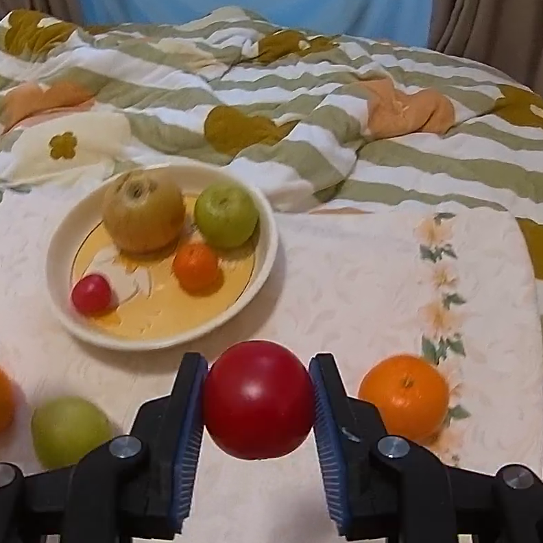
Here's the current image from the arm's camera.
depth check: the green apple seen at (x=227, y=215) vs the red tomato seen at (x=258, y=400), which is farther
The green apple.

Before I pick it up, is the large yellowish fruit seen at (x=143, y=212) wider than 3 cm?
Yes.

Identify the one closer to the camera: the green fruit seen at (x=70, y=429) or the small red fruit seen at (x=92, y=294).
The green fruit.

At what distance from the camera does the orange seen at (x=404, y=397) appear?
23.2 cm.

